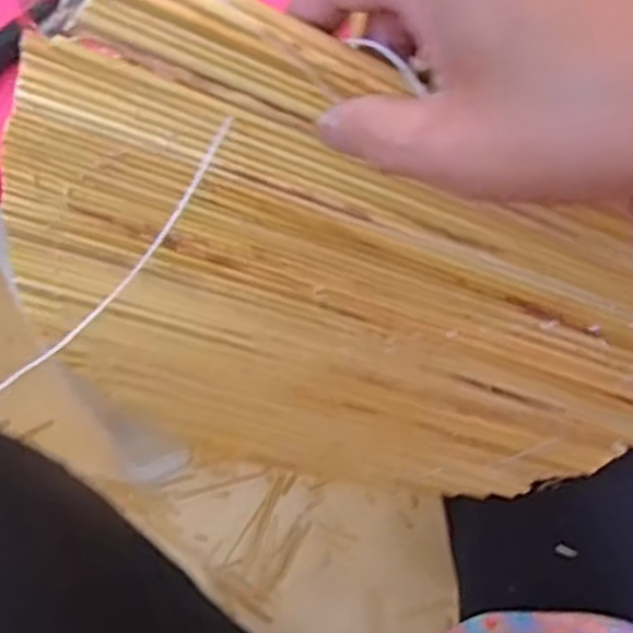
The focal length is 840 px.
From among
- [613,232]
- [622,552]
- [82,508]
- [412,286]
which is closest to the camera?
[613,232]

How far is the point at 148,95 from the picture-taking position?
26.2 cm

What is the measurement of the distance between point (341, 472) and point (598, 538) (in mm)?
143

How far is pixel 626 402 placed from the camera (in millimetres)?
346

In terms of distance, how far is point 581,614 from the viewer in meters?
0.43

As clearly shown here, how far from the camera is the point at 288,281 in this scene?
32.7 cm

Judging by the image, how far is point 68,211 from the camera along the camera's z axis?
31.8 cm

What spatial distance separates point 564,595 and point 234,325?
239mm

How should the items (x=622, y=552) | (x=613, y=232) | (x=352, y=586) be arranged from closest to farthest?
1. (x=613, y=232)
2. (x=622, y=552)
3. (x=352, y=586)

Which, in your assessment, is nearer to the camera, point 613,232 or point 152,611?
point 613,232

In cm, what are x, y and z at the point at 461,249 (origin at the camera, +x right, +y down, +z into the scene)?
(5.0, -2.2, 28.9)

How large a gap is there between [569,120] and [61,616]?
387 mm

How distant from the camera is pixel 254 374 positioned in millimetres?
393

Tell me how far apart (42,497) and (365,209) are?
0.925 feet

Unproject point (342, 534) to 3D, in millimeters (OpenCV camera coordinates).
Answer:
(27, 215, 807)

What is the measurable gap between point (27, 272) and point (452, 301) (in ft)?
0.57

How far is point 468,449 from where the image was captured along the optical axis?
42.0cm

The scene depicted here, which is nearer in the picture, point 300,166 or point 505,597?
point 300,166

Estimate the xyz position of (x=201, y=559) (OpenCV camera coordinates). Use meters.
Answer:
(-0.110, 0.237, 0.798)

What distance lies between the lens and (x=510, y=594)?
0.47m

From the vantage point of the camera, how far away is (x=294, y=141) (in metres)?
0.27

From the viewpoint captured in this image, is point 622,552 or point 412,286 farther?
point 622,552

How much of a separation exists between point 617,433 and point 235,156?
8.39 inches
